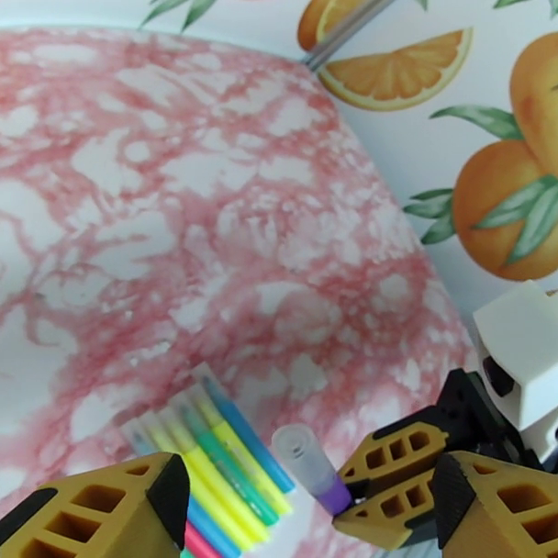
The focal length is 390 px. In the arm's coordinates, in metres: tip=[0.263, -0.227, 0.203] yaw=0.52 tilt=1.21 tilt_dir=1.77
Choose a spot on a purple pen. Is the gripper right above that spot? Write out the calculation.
Purple pen: at (295, 442)
Going straight down, the gripper lands at: (124, 486)
Offset right in the picture ≈ 0.017 m
Offset up in the picture ≈ 0.017 m
Picture right, in the arm's axes = (cos(yaw), sin(yaw)) = (cos(0.52), sin(0.52)) = (0.868, 0.497)
Picture up, in the arm's axes = (-sin(yaw), cos(yaw)) = (-0.497, 0.868)
Move = offset right * picture right + offset up * picture up = 0.017 * (0.868, 0.497) + 0.017 * (-0.497, 0.868) = (0.006, 0.023) m
Target = tip + move = (0.263, -0.227) + (0.006, 0.023) = (0.269, -0.204) m
Distance to move = sqrt(0.006^2 + 0.023^2) = 0.024 m
Lined up (within 0.02 m)? 0.024 >= 0.02, so no
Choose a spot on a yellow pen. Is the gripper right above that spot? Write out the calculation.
Yellow pen: at (221, 429)
Going straight down, the gripper lands at: (124, 486)
Offset right in the picture ≈ 0.067 m
Offset up in the picture ≈ 0.058 m
Picture right, in the arm's axes = (cos(yaw), sin(yaw)) = (cos(0.52), sin(0.52)) = (0.868, 0.497)
Picture up, in the arm's axes = (-sin(yaw), cos(yaw)) = (-0.497, 0.868)
Move = offset right * picture right + offset up * picture up = 0.067 * (0.868, 0.497) + 0.058 * (-0.497, 0.868) = (0.029, 0.084) m
Target = tip + move = (0.263, -0.227) + (0.029, 0.084) = (0.292, -0.143) m
Distance to move = sqrt(0.029^2 + 0.084^2) = 0.089 m
Lined up (within 0.02 m)? 0.089 >= 0.02, so no
